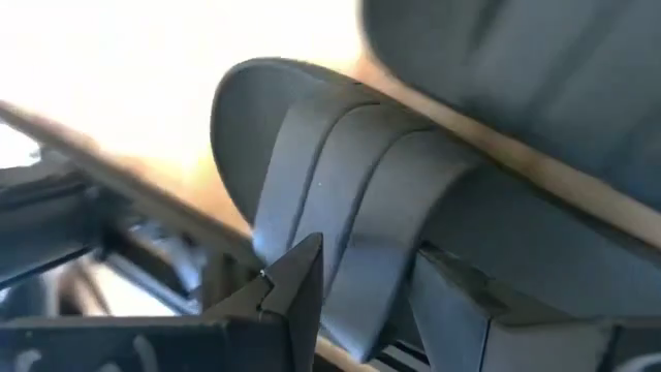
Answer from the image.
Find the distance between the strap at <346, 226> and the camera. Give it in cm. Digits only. 11.0
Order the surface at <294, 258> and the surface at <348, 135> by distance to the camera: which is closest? surface at <294, 258>
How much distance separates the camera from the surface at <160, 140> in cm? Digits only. 22.3
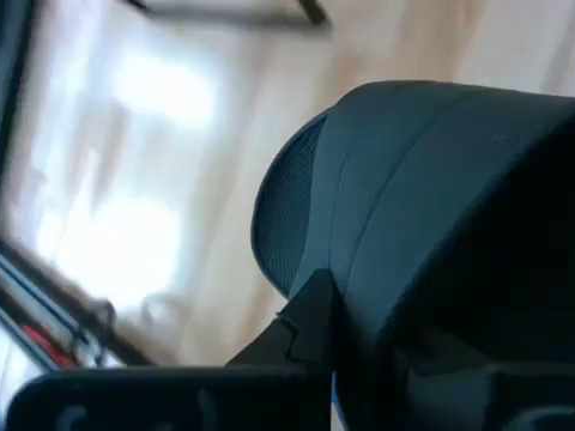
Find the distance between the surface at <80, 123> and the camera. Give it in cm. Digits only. 39.2
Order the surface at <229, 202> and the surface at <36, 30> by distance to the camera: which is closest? surface at <229, 202>
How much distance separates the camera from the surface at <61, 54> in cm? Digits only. 40.8
